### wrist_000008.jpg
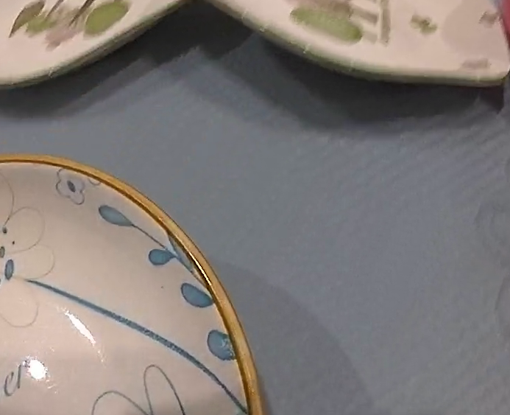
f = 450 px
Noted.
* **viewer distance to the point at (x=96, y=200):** 13 cm
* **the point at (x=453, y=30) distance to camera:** 24 cm
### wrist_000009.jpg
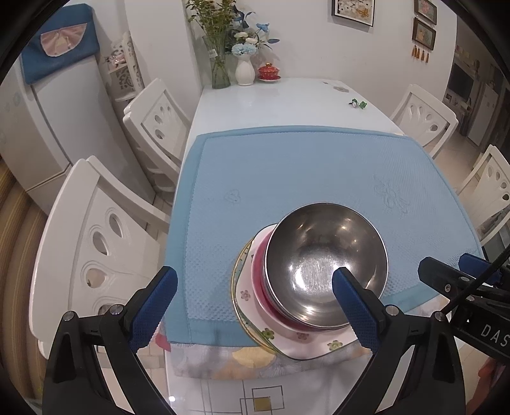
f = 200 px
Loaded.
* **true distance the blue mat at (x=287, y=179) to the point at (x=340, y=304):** 31 cm
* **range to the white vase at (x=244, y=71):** 73 cm
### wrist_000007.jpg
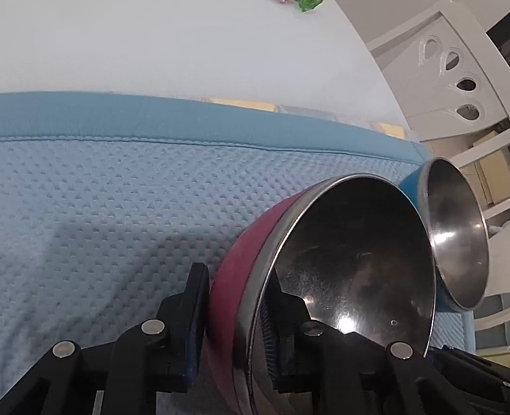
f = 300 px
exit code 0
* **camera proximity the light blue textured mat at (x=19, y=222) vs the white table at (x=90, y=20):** the light blue textured mat
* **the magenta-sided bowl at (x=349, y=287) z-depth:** 16 cm
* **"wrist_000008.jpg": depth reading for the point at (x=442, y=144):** 20 cm
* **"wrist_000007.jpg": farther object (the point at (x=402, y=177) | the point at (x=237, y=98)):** the point at (x=402, y=177)
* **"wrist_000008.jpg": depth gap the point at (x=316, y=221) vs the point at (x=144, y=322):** 6 cm
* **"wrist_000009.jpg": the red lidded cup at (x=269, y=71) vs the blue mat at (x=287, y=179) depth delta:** 36 cm
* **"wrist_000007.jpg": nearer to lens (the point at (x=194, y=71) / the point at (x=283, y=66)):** the point at (x=194, y=71)
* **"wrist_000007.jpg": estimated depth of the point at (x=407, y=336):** 14 cm
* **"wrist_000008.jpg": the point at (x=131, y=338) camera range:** 12 cm
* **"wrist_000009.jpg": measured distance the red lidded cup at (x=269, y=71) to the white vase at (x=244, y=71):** 12 cm
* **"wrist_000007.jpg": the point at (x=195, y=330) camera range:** 8 cm
